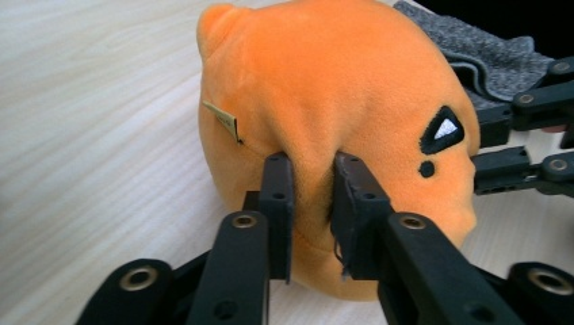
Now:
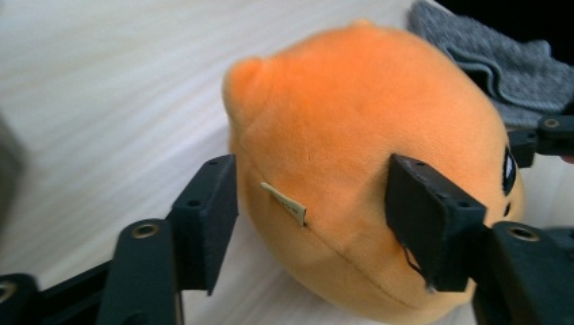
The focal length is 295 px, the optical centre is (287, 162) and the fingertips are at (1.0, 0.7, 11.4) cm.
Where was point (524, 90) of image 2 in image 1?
[512, 86]
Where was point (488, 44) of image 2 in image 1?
[471, 42]
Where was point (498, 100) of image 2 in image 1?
[487, 98]
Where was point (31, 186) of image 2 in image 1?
out of view
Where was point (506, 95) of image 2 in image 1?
[494, 92]
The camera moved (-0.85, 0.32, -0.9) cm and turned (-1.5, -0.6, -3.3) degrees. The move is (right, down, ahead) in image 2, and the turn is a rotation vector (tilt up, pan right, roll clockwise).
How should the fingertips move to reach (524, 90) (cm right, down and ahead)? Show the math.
Same point in image 1: (512, 86)
Lens distortion: small
Corrected for the turn = (512, 86) rotated by (1.5, 0.6, 3.3) degrees = (523, 90)
Parallax in x = 523 - 524 = -1 px, too small to triangulate
Estimated depth ≈ 26.5 cm
Right of the camera ≈ 21.6 cm
Down from the camera ≈ -6.6 cm
From the fingertips = (right, down, depth) - fingertips = (21.6, -6.6, 26.5) - (1.0, 0.7, 11.4) = (20.6, -7.3, 15.1) cm
Would closing now pinch that exact spot? no
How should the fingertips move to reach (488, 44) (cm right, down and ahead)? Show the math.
Same point in image 1: (471, 42)
Lens distortion: small
Corrected for the turn = (471, 42) rotated by (1.5, 0.6, 3.3) degrees = (484, 43)
Parallax in x = 484 - 488 = -4 px, too small to triangulate
Estimated depth ≈ 27.3 cm
Right of the camera ≈ 18.8 cm
Down from the camera ≈ -11.1 cm
From the fingertips = (right, down, depth) - fingertips = (18.8, -11.1, 27.3) - (1.0, 0.7, 11.4) = (17.8, -11.8, 15.9) cm
Would closing now pinch that exact spot? no
